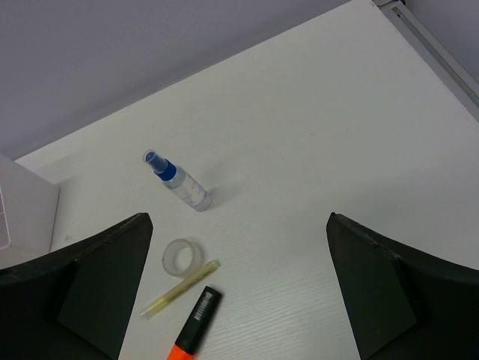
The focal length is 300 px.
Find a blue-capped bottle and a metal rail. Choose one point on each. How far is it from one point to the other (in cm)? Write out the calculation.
Blue-capped bottle: pixel (179, 182), depth ~ 36.2 cm
Metal rail: pixel (441, 52), depth ~ 41.9 cm
Difference across the image ~ 40.9 cm
Depth difference = 41.9 - 36.2 = 5.7 cm
Distance = sqrt(difference across the image**2 + depth difference**2) = sqrt(40.9**2 + 5.7**2) = 41.3 cm
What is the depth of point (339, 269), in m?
0.130
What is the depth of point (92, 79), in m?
0.585
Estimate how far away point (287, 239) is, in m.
0.361
